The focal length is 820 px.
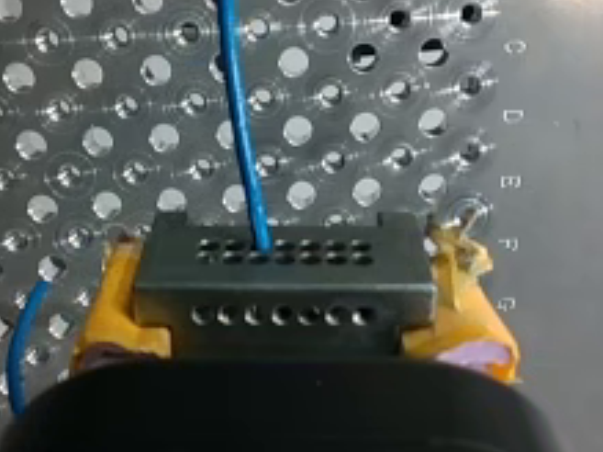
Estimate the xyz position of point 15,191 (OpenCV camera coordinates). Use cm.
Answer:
(-8.9, -1.1, 25.4)

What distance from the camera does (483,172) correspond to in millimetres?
254

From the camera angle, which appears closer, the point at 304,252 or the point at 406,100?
the point at 304,252

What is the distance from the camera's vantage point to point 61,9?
0.773ft

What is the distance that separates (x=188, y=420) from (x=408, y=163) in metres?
0.18

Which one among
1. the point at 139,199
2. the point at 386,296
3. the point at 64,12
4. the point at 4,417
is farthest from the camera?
the point at 4,417

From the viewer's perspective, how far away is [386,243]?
13.9 cm

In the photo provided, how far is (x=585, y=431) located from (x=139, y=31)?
0.649ft

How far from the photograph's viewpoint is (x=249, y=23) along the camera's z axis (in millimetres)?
238

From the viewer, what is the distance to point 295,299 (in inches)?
5.22

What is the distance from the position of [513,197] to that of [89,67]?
13.5cm

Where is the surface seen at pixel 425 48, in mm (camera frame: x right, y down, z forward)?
(36, -52, 243)

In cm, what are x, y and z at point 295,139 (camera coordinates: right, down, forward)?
(-0.2, -2.6, 25.0)

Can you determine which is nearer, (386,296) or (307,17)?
(386,296)

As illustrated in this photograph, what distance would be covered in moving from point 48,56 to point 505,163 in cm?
14.0

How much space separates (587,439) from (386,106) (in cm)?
13.7

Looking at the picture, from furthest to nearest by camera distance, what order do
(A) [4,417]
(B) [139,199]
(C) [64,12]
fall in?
1. (A) [4,417]
2. (B) [139,199]
3. (C) [64,12]

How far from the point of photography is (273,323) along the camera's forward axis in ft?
0.44

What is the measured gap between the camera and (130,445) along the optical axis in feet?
0.27

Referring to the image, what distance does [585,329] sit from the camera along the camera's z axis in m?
0.27

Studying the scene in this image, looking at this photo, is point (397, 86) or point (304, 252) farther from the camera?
point (397, 86)

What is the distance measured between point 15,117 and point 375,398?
0.19 meters

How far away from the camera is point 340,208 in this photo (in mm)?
258
